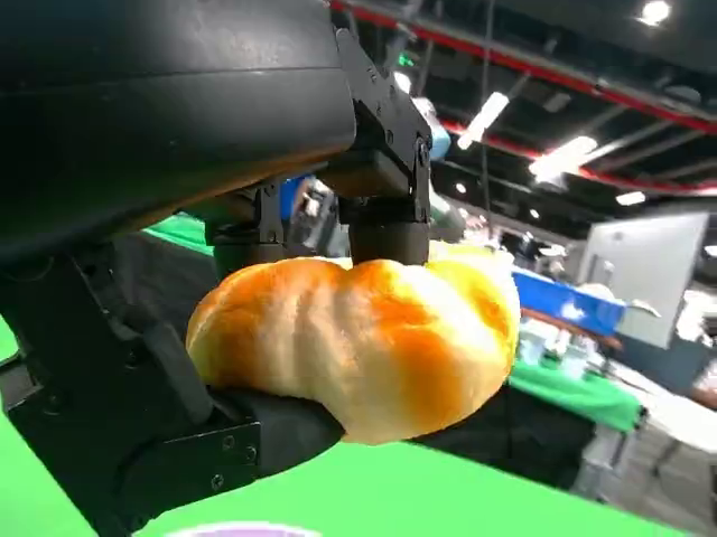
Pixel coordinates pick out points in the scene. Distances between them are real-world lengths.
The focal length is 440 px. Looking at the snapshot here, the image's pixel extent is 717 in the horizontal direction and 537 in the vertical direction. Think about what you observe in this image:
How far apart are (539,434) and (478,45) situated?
3.031 meters

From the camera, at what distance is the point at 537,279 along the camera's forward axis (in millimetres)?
879

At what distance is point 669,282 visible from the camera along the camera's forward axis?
104.6 cm

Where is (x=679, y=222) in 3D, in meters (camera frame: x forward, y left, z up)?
(1.106, -0.798, 0.123)

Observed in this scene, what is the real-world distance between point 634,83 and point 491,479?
3.422 metres

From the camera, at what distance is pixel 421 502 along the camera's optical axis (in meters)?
0.375

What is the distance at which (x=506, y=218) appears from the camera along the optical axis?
5372mm

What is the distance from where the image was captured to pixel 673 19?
2.340 meters

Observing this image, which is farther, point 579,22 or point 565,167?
point 565,167

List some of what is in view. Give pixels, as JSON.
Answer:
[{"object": "bread", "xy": [359, 336]}]

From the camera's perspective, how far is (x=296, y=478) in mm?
351

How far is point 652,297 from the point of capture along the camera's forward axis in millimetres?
1080

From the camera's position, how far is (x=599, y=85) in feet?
10.050

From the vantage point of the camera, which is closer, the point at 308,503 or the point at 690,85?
the point at 308,503

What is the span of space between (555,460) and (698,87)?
332.1cm

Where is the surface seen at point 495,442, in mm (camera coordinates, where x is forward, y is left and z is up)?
(788, -235, -311)

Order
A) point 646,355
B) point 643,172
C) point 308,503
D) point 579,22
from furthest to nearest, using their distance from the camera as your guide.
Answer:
point 643,172 > point 579,22 > point 646,355 > point 308,503

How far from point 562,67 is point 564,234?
8.966 feet
